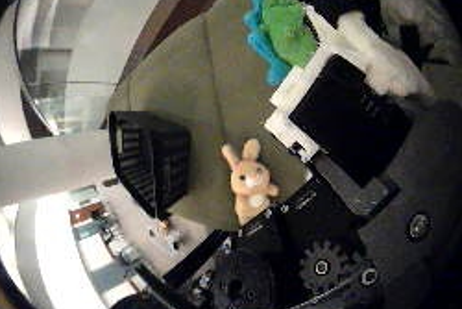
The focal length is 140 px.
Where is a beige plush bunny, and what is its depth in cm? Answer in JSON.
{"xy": [252, 187], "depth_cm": 26.0}
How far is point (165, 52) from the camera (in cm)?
45.4
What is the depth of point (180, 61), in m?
0.42
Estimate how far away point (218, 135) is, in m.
0.38
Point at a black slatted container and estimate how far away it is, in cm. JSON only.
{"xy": [135, 145], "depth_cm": 59.0}
